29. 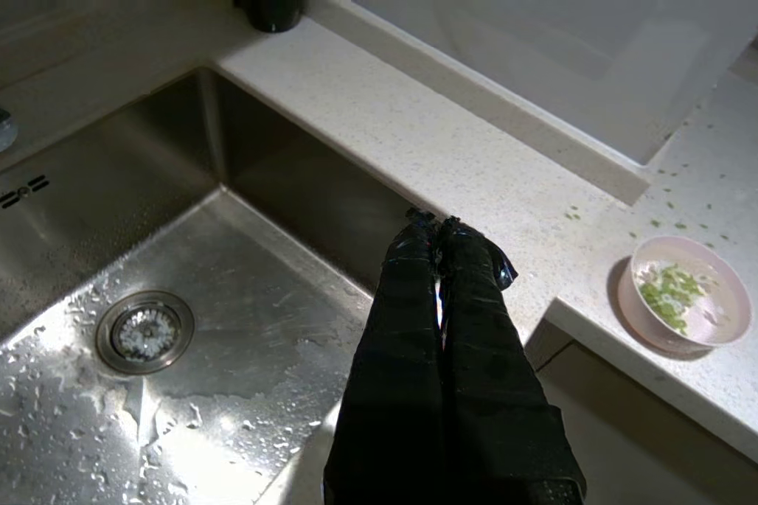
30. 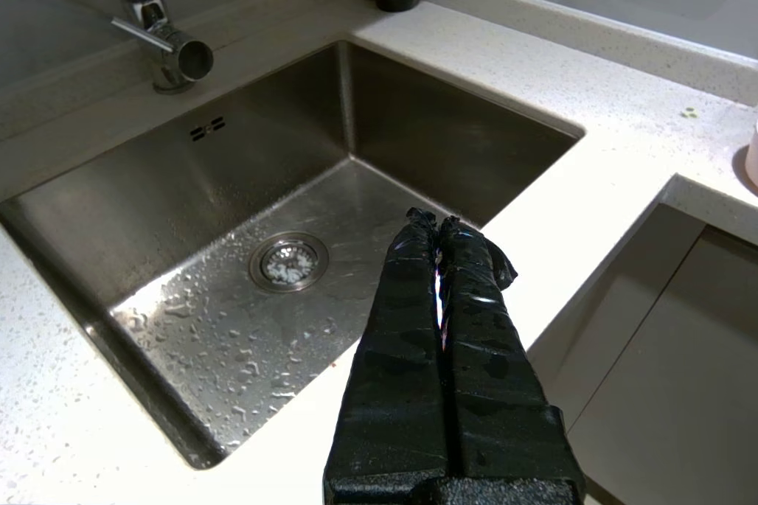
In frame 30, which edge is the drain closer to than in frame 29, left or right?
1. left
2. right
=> 2
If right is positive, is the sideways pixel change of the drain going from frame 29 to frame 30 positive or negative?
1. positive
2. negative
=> 1
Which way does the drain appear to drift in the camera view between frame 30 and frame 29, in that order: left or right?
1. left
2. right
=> 1
